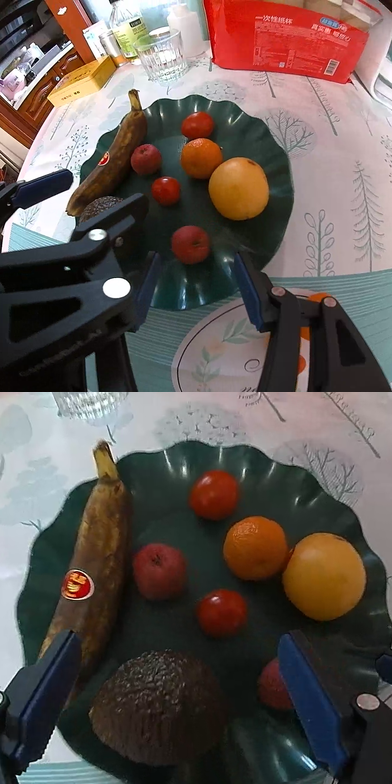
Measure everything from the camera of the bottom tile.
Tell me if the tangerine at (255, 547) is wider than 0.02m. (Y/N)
Y

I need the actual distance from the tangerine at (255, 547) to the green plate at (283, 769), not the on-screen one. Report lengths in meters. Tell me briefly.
About 0.131m, straight-line.

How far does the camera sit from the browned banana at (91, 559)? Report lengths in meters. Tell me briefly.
Around 0.184m.

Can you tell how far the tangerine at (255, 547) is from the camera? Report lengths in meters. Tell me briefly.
0.184m.

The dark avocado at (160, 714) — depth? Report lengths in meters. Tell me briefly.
Depth: 0.125m.

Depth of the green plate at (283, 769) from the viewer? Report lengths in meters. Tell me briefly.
0.143m from the camera.

